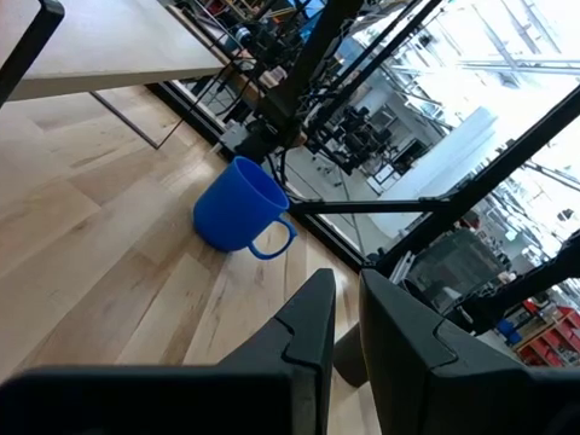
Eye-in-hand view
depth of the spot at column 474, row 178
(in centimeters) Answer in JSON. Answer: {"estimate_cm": 75.9}
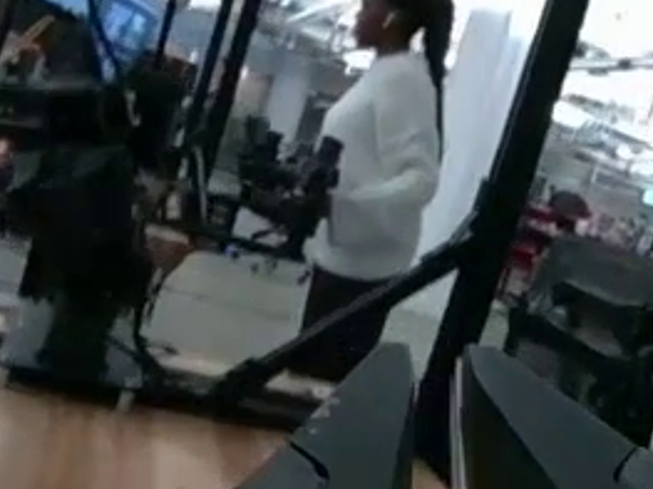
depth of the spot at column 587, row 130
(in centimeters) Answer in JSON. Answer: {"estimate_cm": 465.7}
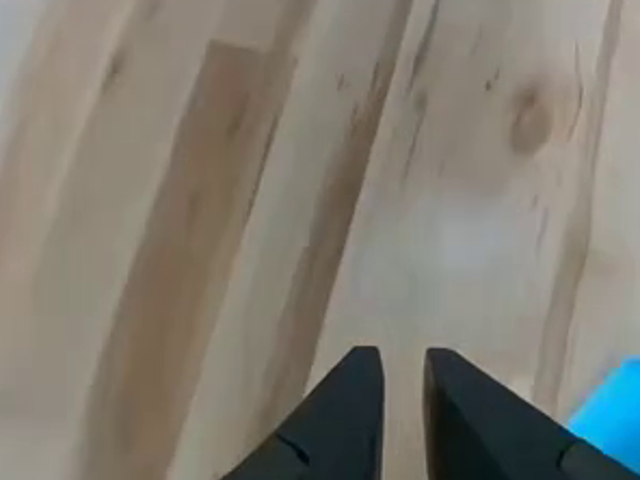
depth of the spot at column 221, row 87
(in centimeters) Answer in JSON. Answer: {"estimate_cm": 33.6}
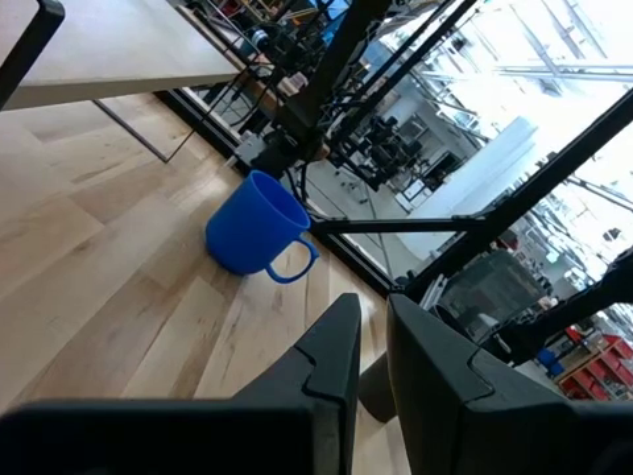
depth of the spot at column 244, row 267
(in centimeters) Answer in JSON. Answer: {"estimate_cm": 47.9}
